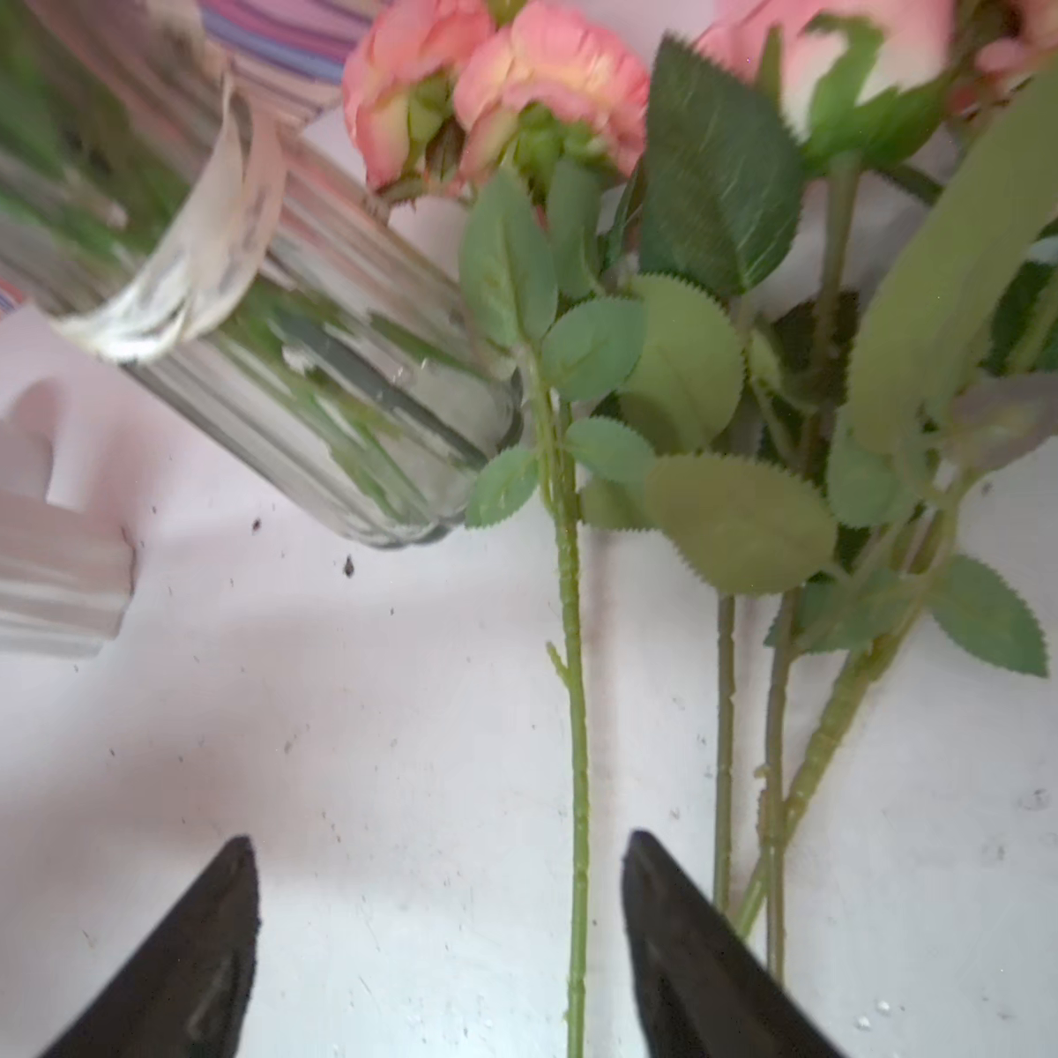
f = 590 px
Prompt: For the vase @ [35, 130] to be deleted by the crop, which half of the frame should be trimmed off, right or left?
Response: left

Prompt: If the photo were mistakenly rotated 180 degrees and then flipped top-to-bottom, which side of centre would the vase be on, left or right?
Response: right

